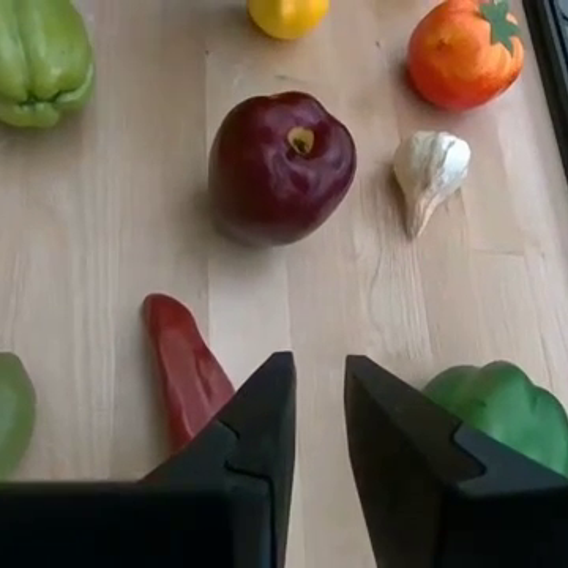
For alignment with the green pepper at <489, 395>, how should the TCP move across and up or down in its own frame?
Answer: right 9.3 centimeters, then down 8.0 centimeters
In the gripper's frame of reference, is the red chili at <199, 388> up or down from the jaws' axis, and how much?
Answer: down 6.9 centimeters
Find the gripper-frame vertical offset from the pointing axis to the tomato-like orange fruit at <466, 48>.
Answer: up 8.6 centimeters
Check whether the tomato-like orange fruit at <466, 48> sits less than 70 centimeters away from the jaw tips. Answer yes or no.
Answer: yes
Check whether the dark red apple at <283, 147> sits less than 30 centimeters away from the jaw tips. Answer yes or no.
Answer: yes
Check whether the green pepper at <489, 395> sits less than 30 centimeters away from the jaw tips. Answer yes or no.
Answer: yes
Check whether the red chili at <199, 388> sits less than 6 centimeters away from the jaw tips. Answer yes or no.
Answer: no
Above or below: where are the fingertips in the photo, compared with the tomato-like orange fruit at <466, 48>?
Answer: below
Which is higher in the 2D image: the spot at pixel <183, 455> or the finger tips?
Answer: the finger tips
